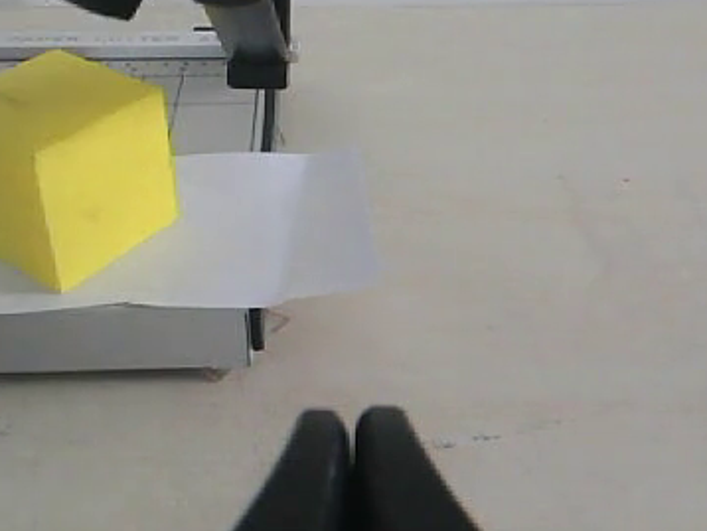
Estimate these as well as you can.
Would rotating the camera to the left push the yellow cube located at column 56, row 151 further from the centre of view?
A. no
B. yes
A. no
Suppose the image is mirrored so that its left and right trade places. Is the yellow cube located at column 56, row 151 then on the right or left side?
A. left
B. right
B. right
